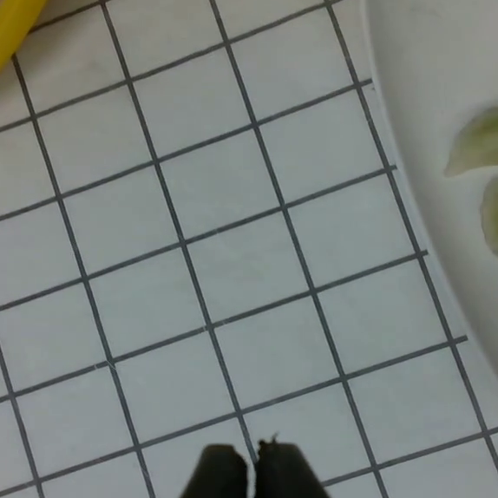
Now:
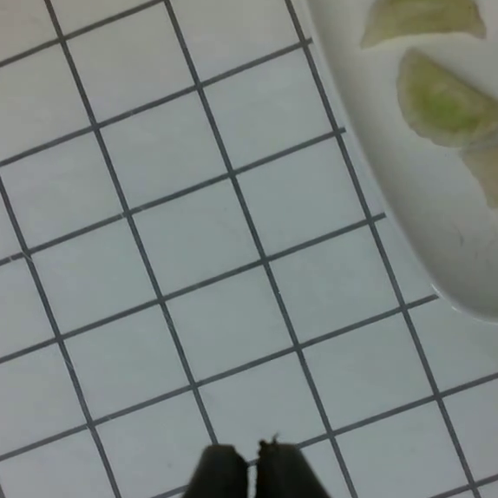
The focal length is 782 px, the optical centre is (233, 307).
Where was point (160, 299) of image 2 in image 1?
[238, 412]
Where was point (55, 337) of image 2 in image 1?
[134, 446]
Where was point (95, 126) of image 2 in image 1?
[183, 242]
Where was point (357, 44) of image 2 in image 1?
[441, 172]
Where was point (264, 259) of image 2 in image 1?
[342, 377]
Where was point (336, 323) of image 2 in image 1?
[415, 445]
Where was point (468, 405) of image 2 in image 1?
out of view
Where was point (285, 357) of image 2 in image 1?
[362, 477]
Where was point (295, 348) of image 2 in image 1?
[372, 468]
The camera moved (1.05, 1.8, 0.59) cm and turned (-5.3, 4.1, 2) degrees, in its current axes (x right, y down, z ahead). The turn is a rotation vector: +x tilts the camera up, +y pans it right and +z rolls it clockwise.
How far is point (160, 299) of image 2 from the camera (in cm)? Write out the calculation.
Same point in image 1: (238, 412)
Lens distortion: small
Corrected for the turn = (238, 412) rotated by (5.3, -4.1, -2) degrees = (185, 340)
Disparity in y = 340 - 299 = 41 px
Pixels from centre = 340 - 307 = 33 px
Depth = (focal length × move down - pixels from centre × move ahead) / disparity = (782 × 1.8 - 33 × 0.59) / 41 = (1407.6 - 19.47) / 41 = 1388.13 / 41 = 33.9 cm
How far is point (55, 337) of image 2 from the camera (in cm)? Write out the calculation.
Same point in image 1: (134, 446)
Lens distortion: small
Corrected for the turn = (134, 446) rotated by (5.3, -4.1, -2) degrees = (82, 378)
Disparity in y = 378 - 337 = 41 px
Pixels from centre = 378 - 307 = 71 px
Depth = (focal length × move down - pixels from centre × move ahead) / disparity = (782 × 1.8 - 71 × 0.59) / 41 = (1407.6 - 41.89) / 41 = 1365.71 / 41 = 33.3 cm
